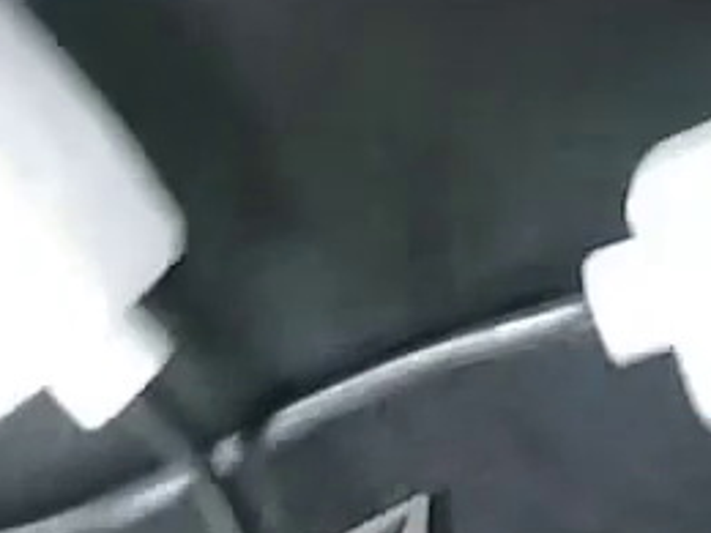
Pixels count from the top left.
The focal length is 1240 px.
Input: Please report the distance between the lens and the spot at x=537, y=217. (Unit: millimetres) Format: JSON
Output: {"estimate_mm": 133}
Input: Please report the distance between the lens and the spot at x=105, y=353. (Unit: millimetres) Format: JSON
Output: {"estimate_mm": 130}
Input: Please report the distance between the lens and the spot at x=47, y=45. (Unit: millimetres) Format: JSON
Output: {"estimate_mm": 139}
Input: Please report the distance between the lens and the spot at x=159, y=77. (Unit: millimetres) Format: JSON
Output: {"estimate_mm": 138}
Input: Please report the distance between the lens and the spot at x=479, y=244. (Unit: millimetres) Format: JSON
Output: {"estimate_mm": 135}
